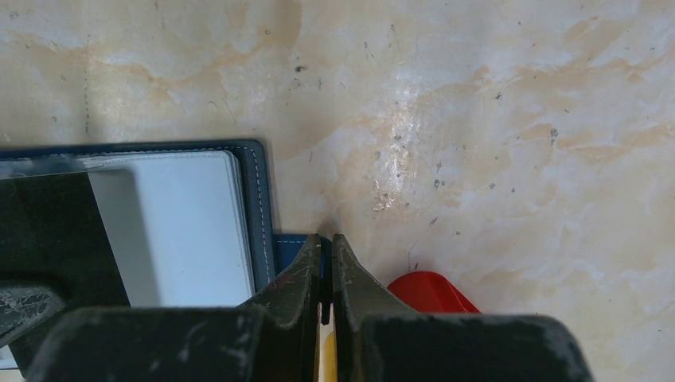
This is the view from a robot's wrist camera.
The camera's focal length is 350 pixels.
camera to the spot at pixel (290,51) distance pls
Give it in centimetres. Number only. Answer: 12.7
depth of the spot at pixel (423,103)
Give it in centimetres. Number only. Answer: 13.6
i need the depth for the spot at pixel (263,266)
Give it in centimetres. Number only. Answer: 15.3
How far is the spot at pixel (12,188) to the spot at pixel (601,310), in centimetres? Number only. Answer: 26.8
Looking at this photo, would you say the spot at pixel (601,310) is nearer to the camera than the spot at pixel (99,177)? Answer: no
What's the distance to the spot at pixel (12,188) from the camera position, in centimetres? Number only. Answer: 12.4
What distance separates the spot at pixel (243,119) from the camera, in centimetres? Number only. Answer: 13.4
